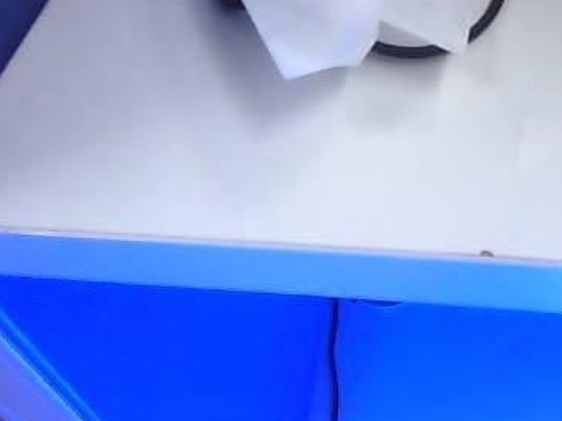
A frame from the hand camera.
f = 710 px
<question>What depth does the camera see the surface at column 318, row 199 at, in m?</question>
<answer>0.211 meters.</answer>
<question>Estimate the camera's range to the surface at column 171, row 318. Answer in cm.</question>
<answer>44.9 centimeters.</answer>
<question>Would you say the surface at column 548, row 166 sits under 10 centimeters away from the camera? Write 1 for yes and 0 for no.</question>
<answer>0</answer>
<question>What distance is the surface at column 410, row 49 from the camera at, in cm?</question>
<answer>23.7 centimeters.</answer>
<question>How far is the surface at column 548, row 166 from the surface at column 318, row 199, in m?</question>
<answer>0.069 meters.</answer>
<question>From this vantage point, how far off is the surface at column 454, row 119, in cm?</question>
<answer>22.1 centimeters.</answer>
